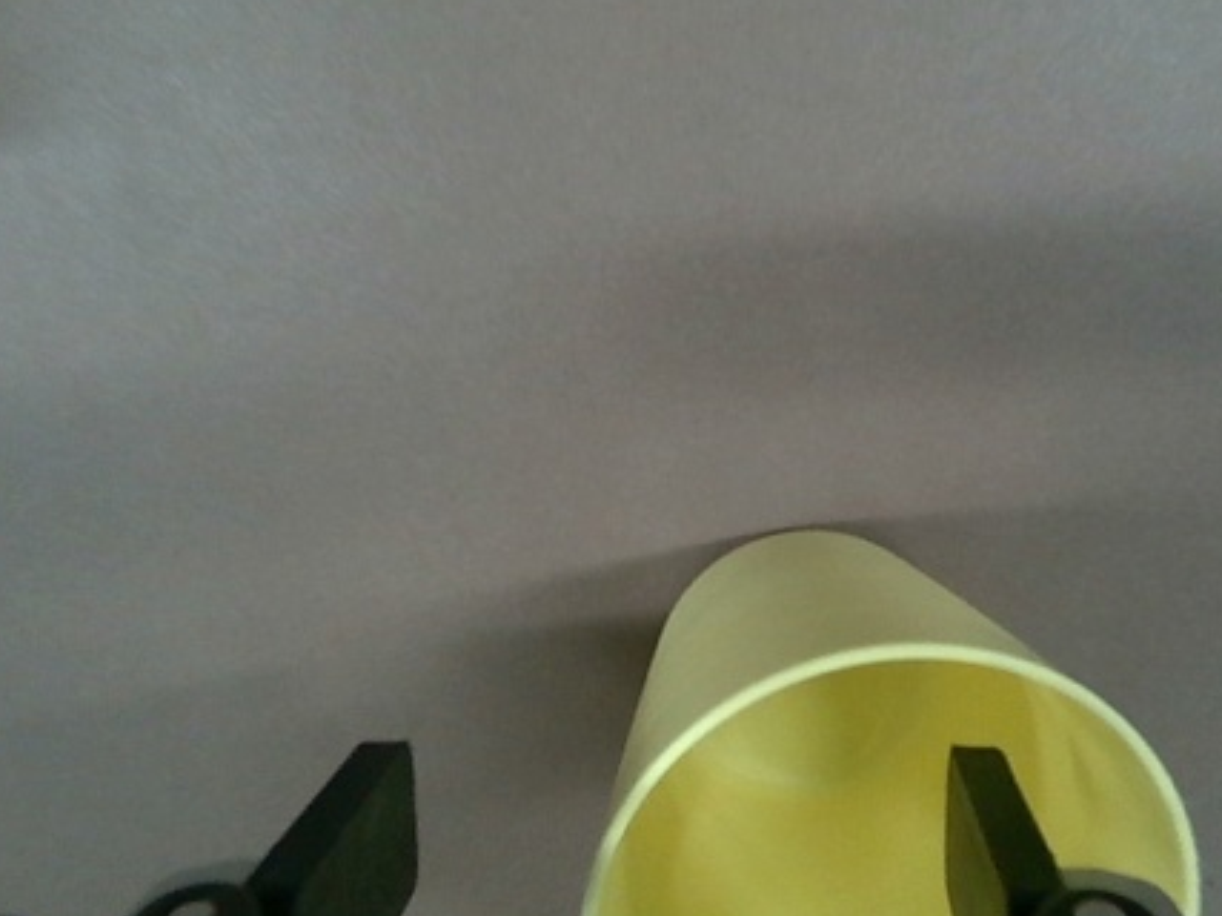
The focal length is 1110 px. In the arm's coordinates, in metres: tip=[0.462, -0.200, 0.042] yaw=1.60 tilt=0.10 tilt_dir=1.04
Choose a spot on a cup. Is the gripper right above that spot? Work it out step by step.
Cup: at (808, 631)
Where the gripper would land: (676, 810)
Offset right in the picture ≈ 0.017 m
Offset up in the picture ≈ 0.039 m
Picture right, in the arm's axes = (cos(yaw), sin(yaw)) = (cos(1.60), sin(1.60)) = (-0.029, 1.000)
Picture up, in the arm's axes = (-sin(yaw), cos(yaw)) = (-1.000, -0.029)
Move = offset right * picture right + offset up * picture up = 0.017 * (-0.029, 1.000) + 0.039 * (-1.000, -0.029) = (-0.039, 0.016) m
Goal = tip + move = (0.462, -0.200) + (-0.039, 0.016) = (0.423, -0.184) m
Distance to move = sqrt((-0.039)^2 + 0.016^2) = 0.042 m
Lined up (within 0.02 m)? 0.042 >= 0.02, so no
